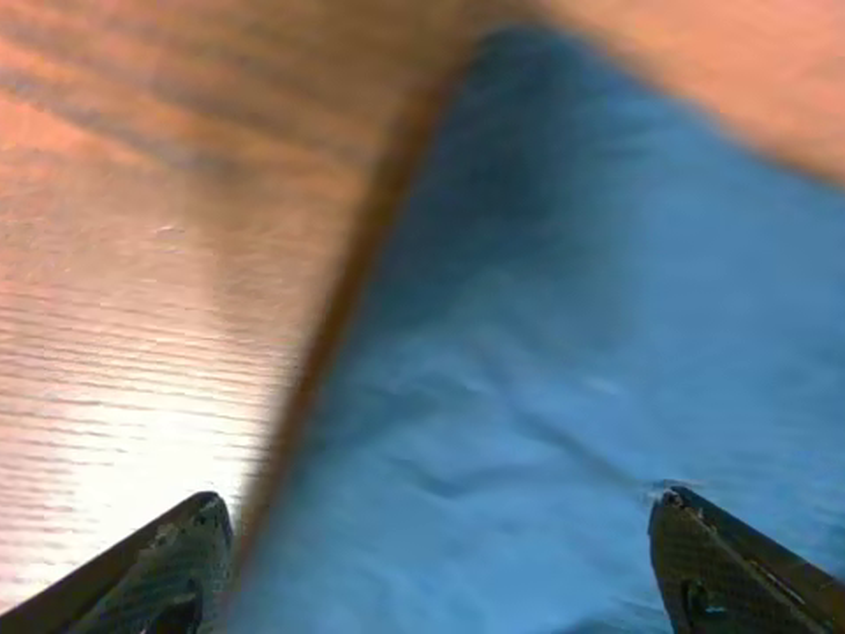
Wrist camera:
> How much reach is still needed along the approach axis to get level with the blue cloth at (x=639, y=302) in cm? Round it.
about 15 centimetres
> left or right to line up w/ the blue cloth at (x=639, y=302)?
right
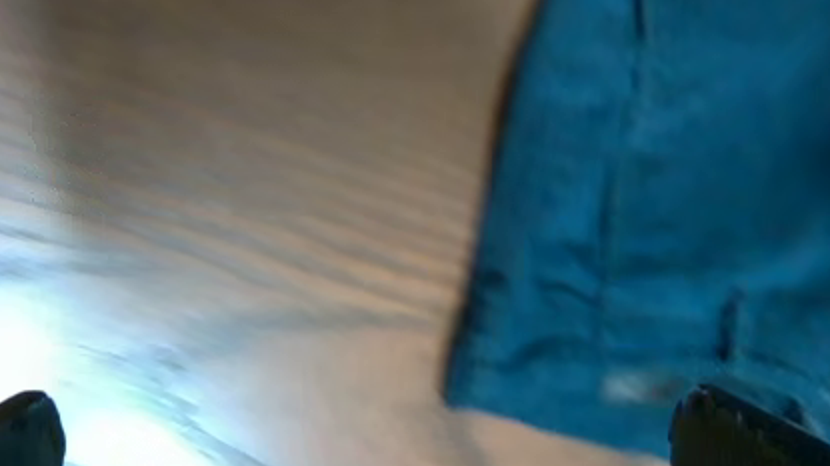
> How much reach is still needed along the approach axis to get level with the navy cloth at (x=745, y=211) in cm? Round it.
about 19 centimetres
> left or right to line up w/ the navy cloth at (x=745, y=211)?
right
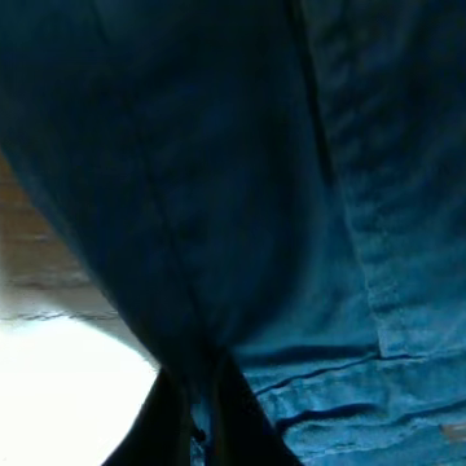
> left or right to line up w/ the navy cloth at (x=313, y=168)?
right
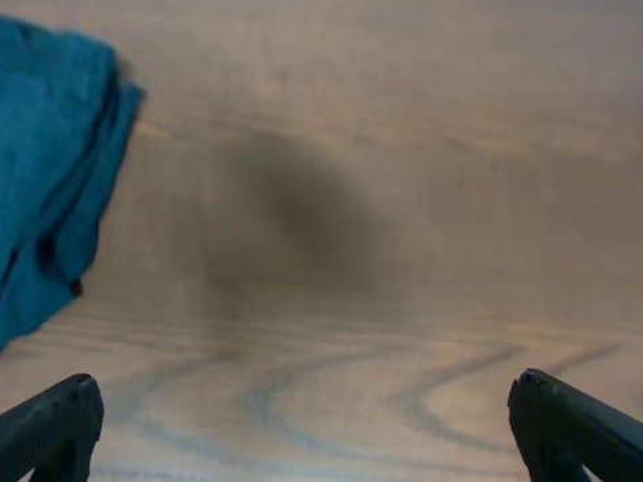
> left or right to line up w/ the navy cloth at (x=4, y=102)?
left
